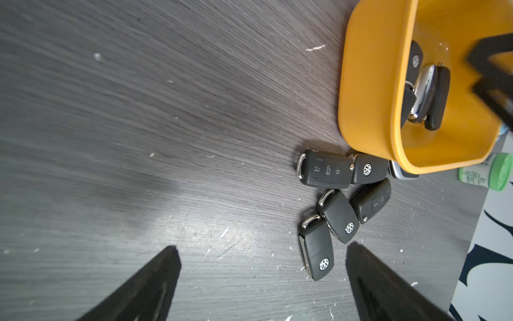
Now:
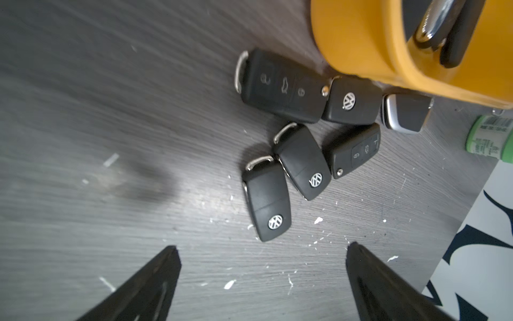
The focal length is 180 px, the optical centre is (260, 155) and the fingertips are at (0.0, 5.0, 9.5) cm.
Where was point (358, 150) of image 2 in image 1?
[377, 200]
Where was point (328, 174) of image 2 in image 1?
[357, 221]
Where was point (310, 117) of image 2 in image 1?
[343, 186]
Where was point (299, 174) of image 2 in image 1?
[338, 225]
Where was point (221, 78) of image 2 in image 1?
[286, 169]
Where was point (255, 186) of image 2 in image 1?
[310, 239]
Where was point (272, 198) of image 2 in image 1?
[322, 246]
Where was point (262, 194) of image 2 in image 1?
[315, 244]
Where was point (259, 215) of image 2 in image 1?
[313, 260]
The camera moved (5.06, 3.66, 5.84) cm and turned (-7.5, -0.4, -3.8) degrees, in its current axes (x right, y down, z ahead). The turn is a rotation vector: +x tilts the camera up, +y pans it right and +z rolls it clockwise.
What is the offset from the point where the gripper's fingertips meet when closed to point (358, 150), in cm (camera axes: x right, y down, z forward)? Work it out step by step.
Match in image 1: (377, 200)
Lens distortion: small, but non-square pixels can throw off triangulation
Estimated depth ~ 16.2 cm
Right of the camera = (x - centre x) * depth / focal length = (358 - 260) * 16.2 / 180 = 8.8 cm
Down from the camera = (y - centre y) * depth / focal length = (150 - 155) * 16.2 / 180 = -0.5 cm
Offset = (right, down, depth) - fingertips = (8.8, -0.5, 16.2) - (0.0, 5.0, 9.5) = (8.8, -5.5, 6.7) cm
Between the fingers? no
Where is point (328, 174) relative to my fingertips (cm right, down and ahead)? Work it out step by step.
Match in image 1: (357, 221)
Lens distortion: small, but non-square pixels can throw off triangulation
Estimated depth ~ 15.6 cm
Right of the camera = (x - centre x) * depth / focal length = (328 - 260) * 15.6 / 180 = 5.9 cm
Down from the camera = (y - centre y) * depth / focal length = (174 - 155) * 15.6 / 180 = 1.6 cm
Offset = (right, down, depth) - fingertips = (5.9, 1.6, 15.6) - (0.0, 5.0, 9.5) = (5.9, -3.4, 6.1) cm
Between the fingers? no
